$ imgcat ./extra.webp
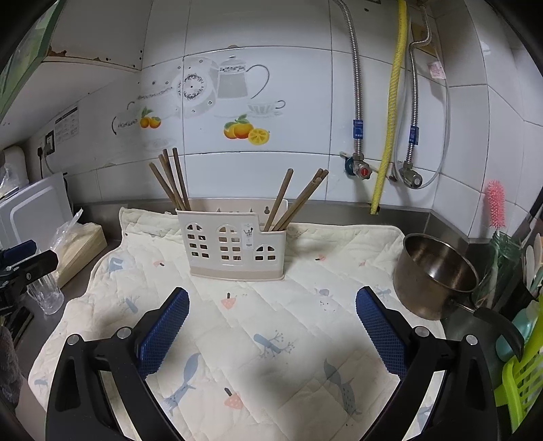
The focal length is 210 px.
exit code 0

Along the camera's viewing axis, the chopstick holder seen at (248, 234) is 35 centimeters out.
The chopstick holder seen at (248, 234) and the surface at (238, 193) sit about 17 centimeters from each other.
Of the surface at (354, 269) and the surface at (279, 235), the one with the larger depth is the surface at (354, 269).
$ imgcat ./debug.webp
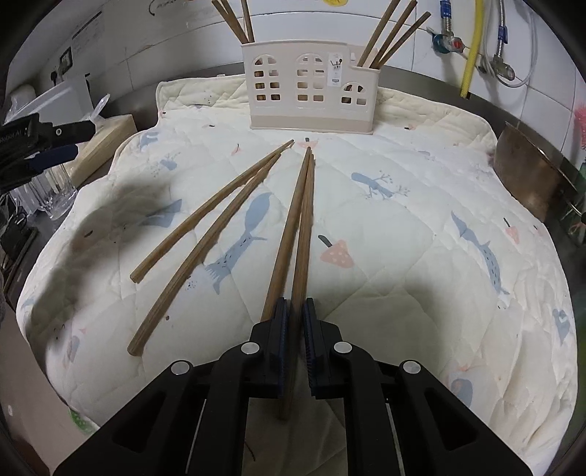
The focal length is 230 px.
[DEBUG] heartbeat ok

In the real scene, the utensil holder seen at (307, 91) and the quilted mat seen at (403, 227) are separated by 23 centimeters, point to point.
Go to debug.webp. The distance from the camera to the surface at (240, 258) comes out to 15 centimeters.
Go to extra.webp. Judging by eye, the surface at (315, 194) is 47 centimeters from the camera.
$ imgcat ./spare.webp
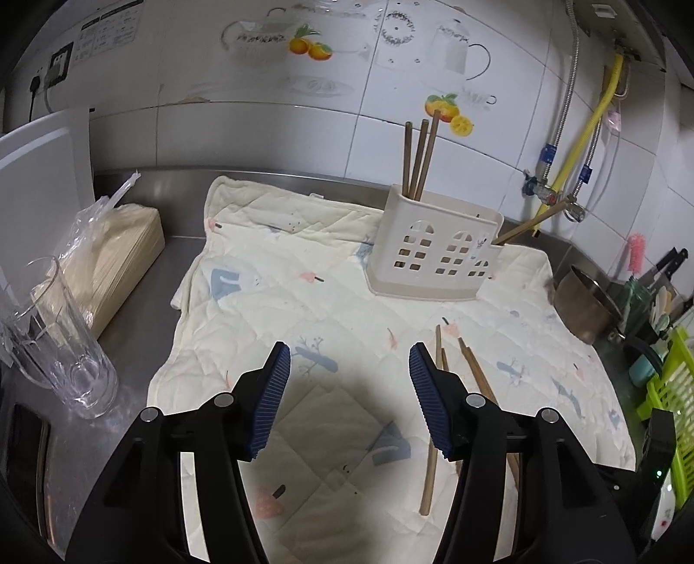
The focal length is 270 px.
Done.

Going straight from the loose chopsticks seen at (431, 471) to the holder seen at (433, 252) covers 26 centimeters.
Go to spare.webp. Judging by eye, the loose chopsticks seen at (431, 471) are 18 centimeters from the camera.
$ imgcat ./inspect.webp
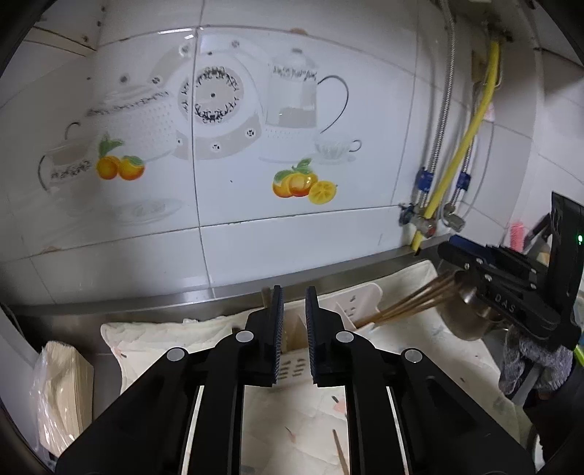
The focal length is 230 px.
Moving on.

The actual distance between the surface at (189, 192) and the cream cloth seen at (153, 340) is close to 24 centimeters.
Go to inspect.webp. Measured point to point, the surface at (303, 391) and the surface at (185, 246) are 29 centimeters apart.
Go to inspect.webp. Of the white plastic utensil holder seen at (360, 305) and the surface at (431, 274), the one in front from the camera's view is the white plastic utensil holder seen at (360, 305).
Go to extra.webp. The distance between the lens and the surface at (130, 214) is 45 centimeters.
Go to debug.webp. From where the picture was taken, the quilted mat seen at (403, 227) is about 17 centimeters away.
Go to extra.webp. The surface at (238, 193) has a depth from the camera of 48 centimeters.
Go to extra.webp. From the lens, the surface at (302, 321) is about 31 centimeters away.
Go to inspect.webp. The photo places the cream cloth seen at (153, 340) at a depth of 27 centimeters.
